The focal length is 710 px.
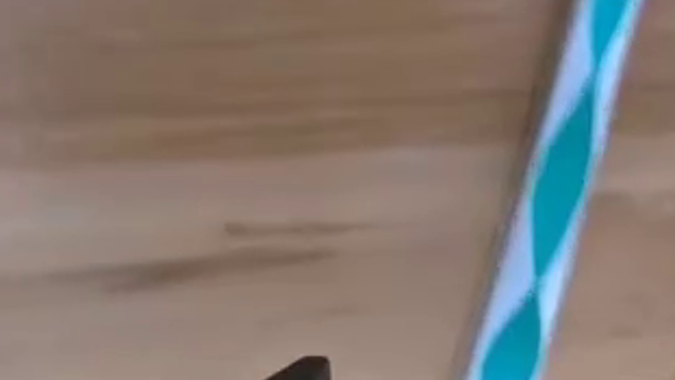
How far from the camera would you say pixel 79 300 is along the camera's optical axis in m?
0.12

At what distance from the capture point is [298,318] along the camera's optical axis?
12.1cm

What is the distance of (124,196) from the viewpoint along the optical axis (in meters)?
0.11

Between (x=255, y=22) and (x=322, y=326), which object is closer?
(x=255, y=22)

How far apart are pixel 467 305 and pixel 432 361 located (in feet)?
0.04

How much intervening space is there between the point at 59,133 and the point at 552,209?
7.5 cm

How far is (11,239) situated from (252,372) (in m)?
0.04

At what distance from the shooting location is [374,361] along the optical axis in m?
0.12

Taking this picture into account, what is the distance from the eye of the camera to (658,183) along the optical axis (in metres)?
0.11

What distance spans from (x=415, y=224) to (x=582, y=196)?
0.03m

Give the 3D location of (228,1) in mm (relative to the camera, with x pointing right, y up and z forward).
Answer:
(-14, 25, 101)

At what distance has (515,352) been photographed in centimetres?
12.3

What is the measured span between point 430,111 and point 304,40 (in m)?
0.02

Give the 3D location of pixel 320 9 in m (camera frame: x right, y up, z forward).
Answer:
(-0.002, 0.024, 0.100)

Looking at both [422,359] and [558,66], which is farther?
[422,359]

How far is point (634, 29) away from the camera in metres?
0.10

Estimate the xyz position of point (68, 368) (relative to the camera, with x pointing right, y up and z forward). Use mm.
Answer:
(-46, -31, 127)

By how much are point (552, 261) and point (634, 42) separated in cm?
3.7

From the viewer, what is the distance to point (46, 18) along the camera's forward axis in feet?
0.34

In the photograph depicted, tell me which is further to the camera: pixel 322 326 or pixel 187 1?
pixel 322 326

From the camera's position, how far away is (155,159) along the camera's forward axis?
11.0cm
